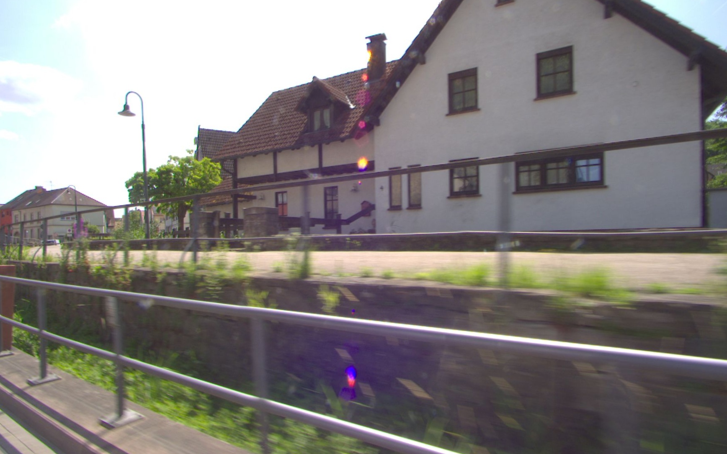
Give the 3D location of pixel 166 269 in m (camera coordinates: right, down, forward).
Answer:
(-2.89, 0.60, 5.93)

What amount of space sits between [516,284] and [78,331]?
719 cm

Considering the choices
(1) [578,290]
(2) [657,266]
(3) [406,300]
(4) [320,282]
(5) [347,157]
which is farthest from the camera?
(5) [347,157]

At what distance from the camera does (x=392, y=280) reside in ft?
12.4

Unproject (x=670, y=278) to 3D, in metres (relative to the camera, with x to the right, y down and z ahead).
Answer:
(2.54, 0.42, 3.47)

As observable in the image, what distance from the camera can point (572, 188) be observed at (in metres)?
11.8

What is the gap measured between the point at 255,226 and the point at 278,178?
692cm

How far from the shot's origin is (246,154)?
57.1 feet

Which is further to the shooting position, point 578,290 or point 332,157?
point 332,157

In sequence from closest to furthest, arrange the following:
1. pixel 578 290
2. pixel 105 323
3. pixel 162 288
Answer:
pixel 578 290
pixel 162 288
pixel 105 323

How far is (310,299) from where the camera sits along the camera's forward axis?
3.81m

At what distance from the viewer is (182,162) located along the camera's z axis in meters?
25.8

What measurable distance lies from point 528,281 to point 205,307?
354 centimetres

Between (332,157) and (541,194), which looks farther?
(332,157)

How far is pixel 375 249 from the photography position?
908 centimetres

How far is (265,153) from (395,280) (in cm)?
1409

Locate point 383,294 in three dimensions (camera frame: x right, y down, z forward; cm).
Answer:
(16, 54, 343)

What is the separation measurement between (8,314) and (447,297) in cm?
594

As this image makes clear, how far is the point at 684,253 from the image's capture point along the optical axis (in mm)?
6565

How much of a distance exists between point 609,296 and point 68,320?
8470 millimetres

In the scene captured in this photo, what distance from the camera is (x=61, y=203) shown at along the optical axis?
257 feet

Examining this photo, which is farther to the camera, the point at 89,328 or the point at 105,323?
the point at 89,328

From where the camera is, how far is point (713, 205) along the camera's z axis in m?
10.2
